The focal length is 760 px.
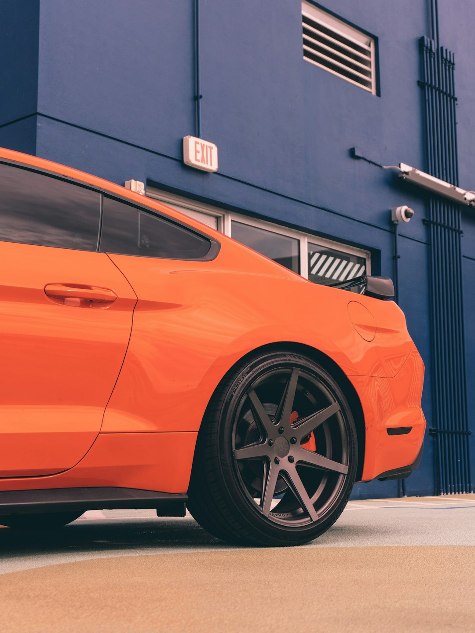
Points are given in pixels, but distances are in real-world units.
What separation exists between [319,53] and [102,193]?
21.3 feet

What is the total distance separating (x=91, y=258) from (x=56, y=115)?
3.46m

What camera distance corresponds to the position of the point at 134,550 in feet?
9.55

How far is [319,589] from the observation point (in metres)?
2.11

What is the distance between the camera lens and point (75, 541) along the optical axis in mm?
3252

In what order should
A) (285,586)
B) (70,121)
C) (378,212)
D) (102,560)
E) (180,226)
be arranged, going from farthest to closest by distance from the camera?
(378,212), (70,121), (180,226), (102,560), (285,586)

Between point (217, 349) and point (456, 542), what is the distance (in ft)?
4.37

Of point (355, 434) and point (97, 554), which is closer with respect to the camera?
point (97, 554)

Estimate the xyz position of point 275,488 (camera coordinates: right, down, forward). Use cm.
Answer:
(17, 75, 329)

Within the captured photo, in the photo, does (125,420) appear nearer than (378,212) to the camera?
Yes

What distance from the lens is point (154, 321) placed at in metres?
2.81

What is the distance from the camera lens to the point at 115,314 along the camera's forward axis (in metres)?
2.72

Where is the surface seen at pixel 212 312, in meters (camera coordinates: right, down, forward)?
(-0.10, -0.02, 2.95)

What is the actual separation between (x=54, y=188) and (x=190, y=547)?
4.89 ft

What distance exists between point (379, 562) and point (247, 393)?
80 centimetres

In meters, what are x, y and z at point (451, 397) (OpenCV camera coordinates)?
(2.71, 1.03, 9.61)

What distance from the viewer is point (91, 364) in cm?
264

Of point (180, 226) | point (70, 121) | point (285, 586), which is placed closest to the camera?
point (285, 586)

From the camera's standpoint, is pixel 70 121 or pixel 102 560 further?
pixel 70 121

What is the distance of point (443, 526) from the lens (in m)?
3.97

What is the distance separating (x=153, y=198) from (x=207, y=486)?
14.0 feet

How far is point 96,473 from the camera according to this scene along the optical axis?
8.67 ft

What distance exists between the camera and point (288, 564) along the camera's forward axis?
2547 mm
